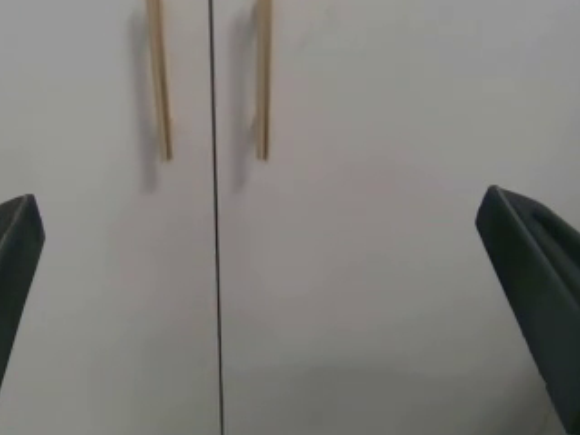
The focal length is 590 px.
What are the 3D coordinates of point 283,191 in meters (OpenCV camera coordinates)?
(-0.006, -0.024, 0.549)

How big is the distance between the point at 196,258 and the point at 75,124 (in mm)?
177

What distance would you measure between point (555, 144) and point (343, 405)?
0.383m

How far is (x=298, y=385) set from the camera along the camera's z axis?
697 mm

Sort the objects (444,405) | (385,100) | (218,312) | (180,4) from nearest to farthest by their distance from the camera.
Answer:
(180,4)
(385,100)
(218,312)
(444,405)

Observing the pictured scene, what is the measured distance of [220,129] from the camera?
50.8 cm

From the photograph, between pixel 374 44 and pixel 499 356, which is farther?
pixel 499 356

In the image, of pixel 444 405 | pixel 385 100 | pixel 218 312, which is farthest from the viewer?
pixel 444 405

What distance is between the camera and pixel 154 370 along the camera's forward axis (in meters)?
0.661

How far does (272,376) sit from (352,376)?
9.4cm

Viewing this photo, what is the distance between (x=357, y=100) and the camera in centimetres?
50.8

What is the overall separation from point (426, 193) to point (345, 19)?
0.185 meters

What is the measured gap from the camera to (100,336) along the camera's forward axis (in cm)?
62.5

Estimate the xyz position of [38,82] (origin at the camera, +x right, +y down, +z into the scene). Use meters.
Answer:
(-0.206, -0.112, 0.465)

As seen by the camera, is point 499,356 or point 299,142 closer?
point 299,142

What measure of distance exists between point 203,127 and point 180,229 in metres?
0.109

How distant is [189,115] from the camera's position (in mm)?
497

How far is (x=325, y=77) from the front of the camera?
493mm

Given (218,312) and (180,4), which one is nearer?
(180,4)

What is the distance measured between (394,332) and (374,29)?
0.338 meters

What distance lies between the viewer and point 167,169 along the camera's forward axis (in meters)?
0.522

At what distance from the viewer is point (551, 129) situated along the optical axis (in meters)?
0.544

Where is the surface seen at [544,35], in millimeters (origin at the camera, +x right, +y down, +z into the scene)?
(203, -145, 495)
